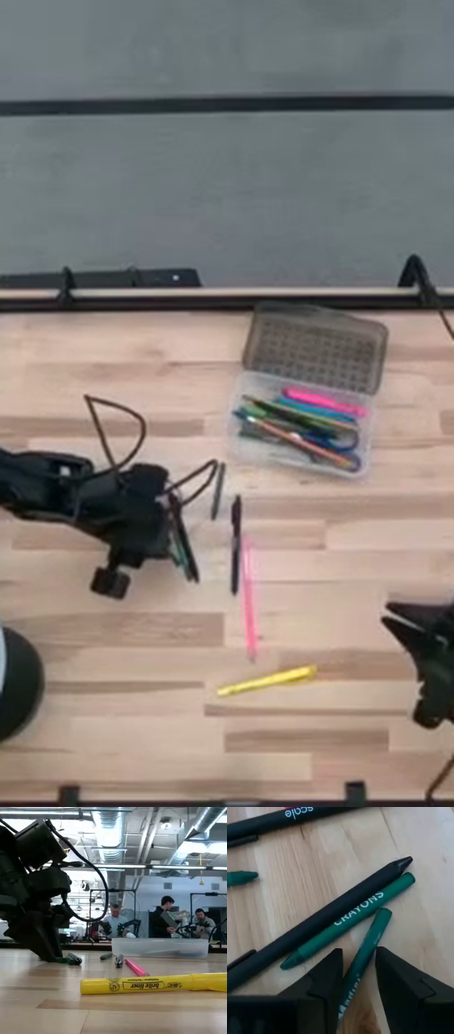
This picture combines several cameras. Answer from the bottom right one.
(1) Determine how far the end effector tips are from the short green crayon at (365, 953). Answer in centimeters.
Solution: 0.4
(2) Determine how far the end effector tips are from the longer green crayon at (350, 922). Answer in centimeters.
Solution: 2.0
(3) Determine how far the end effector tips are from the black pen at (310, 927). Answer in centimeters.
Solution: 3.2
